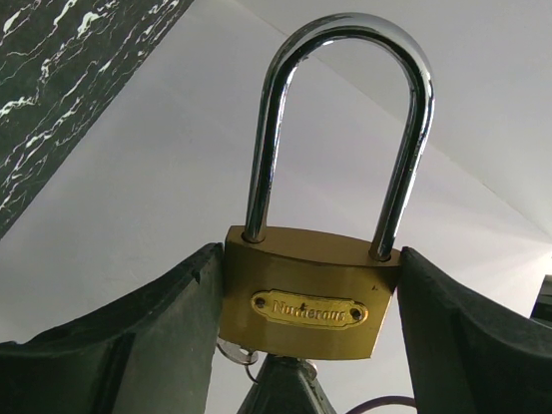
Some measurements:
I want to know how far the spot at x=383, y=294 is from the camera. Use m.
Approximately 0.139 m
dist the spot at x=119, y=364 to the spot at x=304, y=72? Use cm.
Approximately 90.1 cm
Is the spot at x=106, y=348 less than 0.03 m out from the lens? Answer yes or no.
No
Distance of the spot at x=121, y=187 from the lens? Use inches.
Approximately 33.0 in
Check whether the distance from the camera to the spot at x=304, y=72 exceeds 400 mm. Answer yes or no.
Yes
